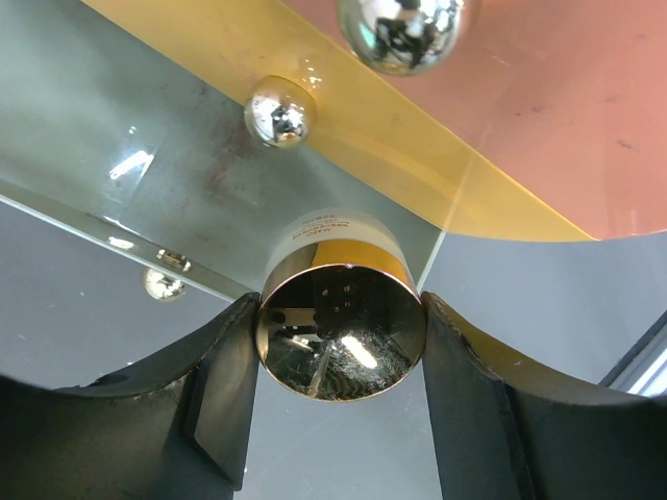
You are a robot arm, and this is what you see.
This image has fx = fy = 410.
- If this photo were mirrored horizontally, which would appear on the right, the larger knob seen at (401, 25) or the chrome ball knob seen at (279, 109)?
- the chrome ball knob
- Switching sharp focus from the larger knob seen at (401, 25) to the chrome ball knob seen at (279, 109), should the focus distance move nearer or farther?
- farther
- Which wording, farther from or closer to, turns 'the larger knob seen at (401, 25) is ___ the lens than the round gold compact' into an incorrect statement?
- farther from
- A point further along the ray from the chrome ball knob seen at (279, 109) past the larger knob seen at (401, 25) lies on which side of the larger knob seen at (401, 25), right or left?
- right
